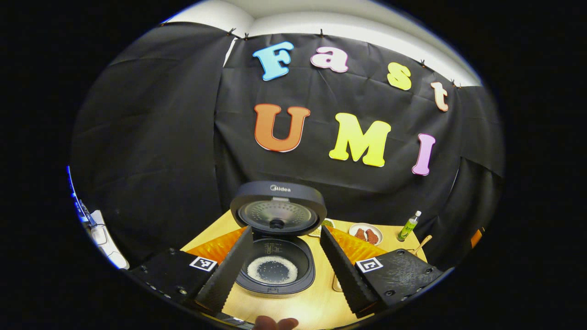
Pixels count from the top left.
Prompt: In terms of depth, which comes first from the camera: the surface at (377,165) or the surface at (220,259)?
Response: surface at (220,259)

Prompt: From the camera, how far is the surface at (288,244)? (Unit: millimeters)
Response: 395

Prompt: How much distance lies between the surface at (263,246) and the surface at (396,103), point to point? (Unit: millimeters)
Response: 1045

Prompt: Which is farther from the spot the photo was taken from, the surface at (329,79) or the surface at (263,246)?
Response: surface at (329,79)

Prompt: Camera-to-surface at (316,93) range? (Unit: millimeters)
Response: 726

Prompt: How much distance separates the camera from the surface at (396,103)? (Unit: millimeters)
Response: 639

Prompt: Distance, the surface at (329,79) to the surface at (288,244)? (Unit: millimeters)
Response: 925

